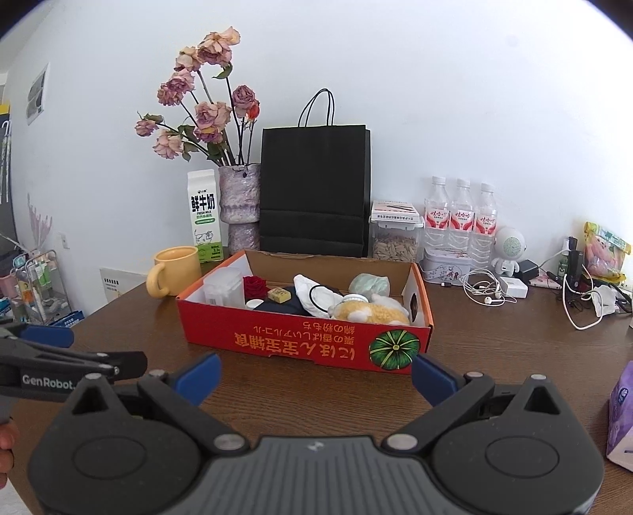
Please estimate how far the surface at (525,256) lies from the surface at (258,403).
approx. 0.730 meters

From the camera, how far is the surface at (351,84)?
approx. 0.605 meters

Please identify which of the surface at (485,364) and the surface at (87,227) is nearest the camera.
the surface at (485,364)

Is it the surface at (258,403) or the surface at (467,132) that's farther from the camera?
the surface at (467,132)

